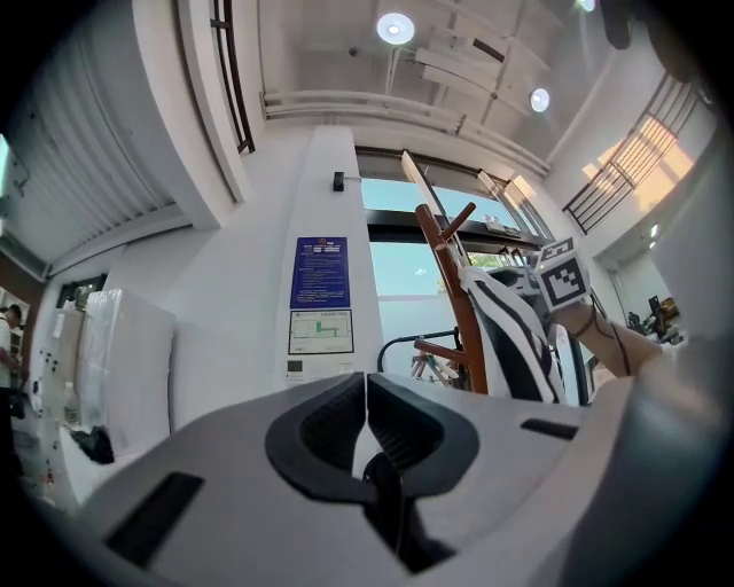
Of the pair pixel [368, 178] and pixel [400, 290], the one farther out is pixel [368, 178].
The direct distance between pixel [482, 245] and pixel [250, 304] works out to 2.22 metres.
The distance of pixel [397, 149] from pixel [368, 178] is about 1.06 metres.
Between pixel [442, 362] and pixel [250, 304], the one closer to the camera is pixel [442, 362].
